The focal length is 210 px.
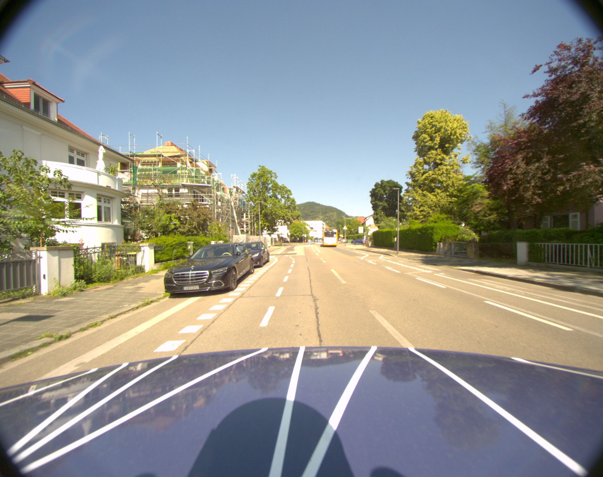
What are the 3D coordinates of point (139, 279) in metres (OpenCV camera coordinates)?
(-7.03, 1.64, 9.12)

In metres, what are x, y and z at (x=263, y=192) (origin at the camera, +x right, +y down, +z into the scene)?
(-8.34, -10.13, 45.02)

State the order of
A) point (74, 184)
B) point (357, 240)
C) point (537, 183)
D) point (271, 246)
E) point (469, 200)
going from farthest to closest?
point (357, 240)
point (271, 246)
point (469, 200)
point (74, 184)
point (537, 183)

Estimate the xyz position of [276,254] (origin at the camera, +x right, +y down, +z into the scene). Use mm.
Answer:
(-2835, 1486, 22897)

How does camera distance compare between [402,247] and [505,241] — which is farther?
[402,247]

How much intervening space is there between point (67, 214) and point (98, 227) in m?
8.12

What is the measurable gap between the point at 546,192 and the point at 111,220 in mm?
22864

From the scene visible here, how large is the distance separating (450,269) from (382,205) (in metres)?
30.9

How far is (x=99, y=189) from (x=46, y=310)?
1081 centimetres

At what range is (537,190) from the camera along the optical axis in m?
8.39

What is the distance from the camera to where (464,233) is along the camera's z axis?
1739 centimetres

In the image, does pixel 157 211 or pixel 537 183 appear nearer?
pixel 537 183

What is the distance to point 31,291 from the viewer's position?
601 cm

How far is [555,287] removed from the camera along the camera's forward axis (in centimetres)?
670

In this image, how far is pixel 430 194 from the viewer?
28.8m

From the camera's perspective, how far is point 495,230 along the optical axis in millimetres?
19925

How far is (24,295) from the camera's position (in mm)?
5990

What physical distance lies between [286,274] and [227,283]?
414 centimetres

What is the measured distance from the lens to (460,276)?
9.55 m

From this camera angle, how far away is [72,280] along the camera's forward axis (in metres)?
6.72

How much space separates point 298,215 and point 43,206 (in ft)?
140

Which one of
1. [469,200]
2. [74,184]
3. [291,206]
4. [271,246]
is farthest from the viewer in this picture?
[291,206]

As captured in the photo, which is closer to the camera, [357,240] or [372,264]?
[372,264]
